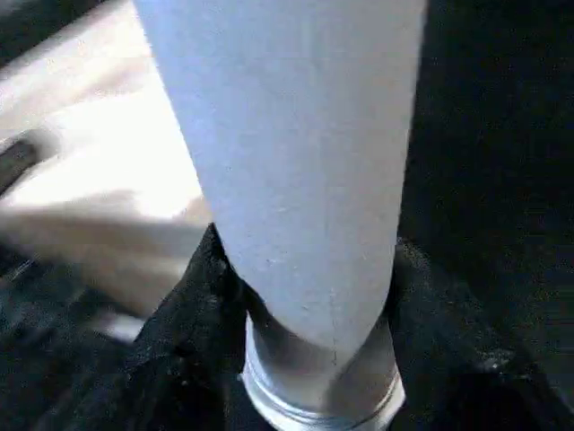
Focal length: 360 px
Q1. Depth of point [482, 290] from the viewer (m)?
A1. 0.175 m

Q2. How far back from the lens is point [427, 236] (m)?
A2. 0.202 m

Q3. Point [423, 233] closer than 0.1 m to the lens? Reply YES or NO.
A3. NO

